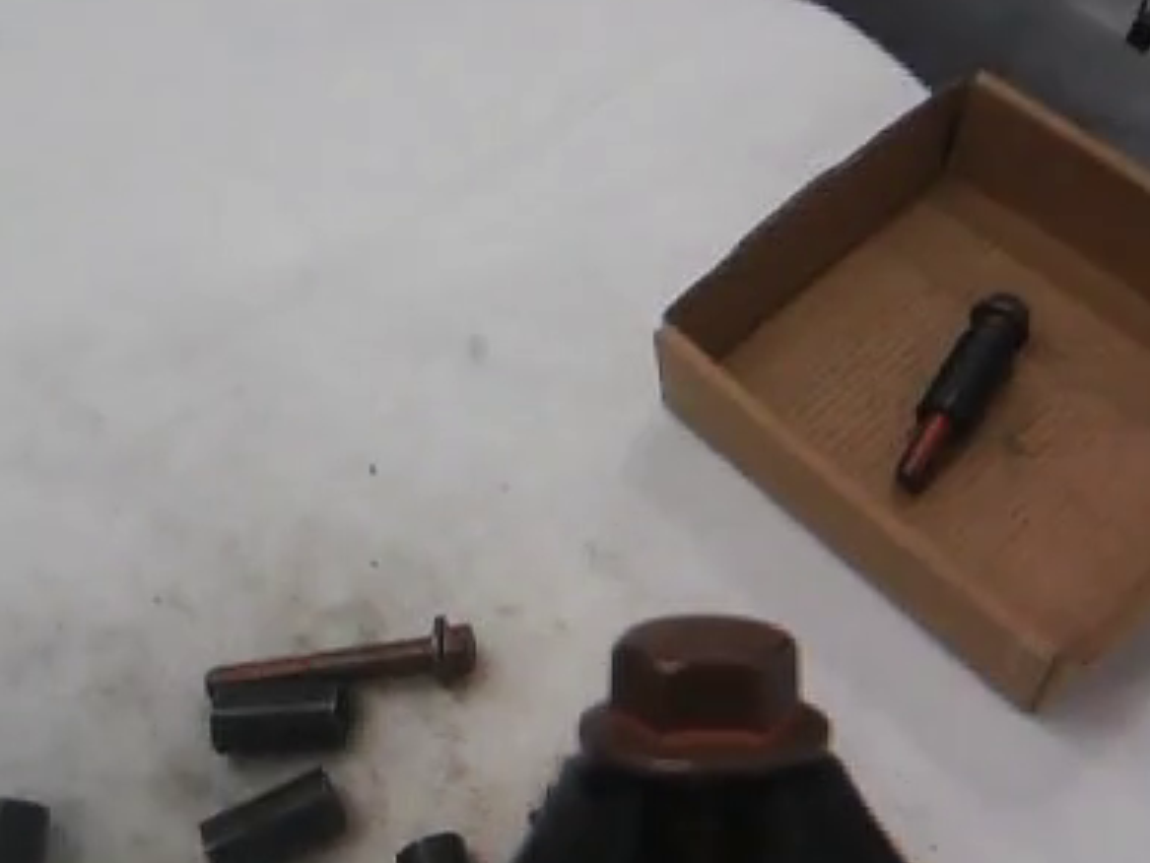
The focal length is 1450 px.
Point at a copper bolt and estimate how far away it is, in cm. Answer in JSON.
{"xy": [447, 654], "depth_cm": 40.5}
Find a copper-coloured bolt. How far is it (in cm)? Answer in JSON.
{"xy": [705, 687], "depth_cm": 11.1}
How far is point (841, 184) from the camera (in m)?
0.47
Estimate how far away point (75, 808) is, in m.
0.40
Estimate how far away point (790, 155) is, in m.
0.52
